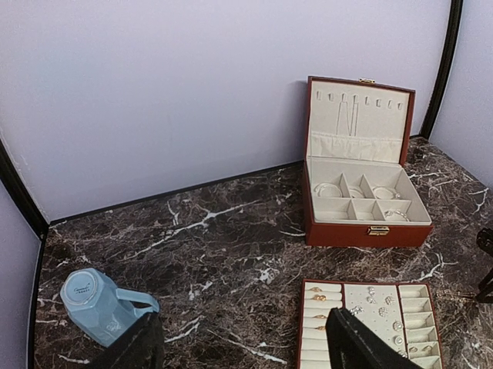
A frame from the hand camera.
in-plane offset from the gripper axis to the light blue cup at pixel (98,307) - left by 16.2 cm; down by 13.7 cm
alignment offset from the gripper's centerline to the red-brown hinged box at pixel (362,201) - right by 22.8 cm; down by 13.0 cm
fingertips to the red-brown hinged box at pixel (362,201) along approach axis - 35.1 cm
